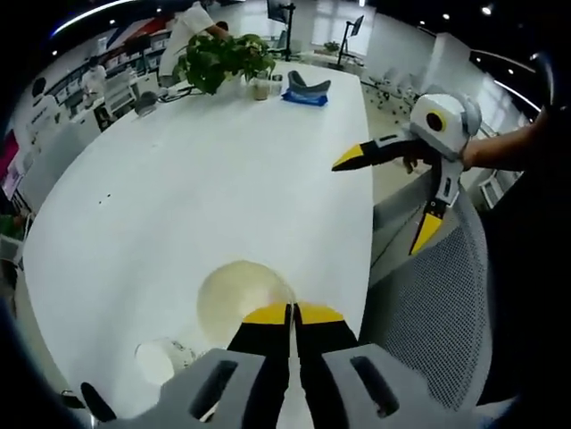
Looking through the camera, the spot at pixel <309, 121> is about 54.9 centimetres away.
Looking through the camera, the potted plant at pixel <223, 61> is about 45.2 centimetres away.
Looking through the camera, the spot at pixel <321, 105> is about 64.8 centimetres away.
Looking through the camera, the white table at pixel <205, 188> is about 34.5 centimetres away.
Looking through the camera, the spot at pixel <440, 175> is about 16.8 centimetres away.
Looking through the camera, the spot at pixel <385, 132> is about 234.3 centimetres away.
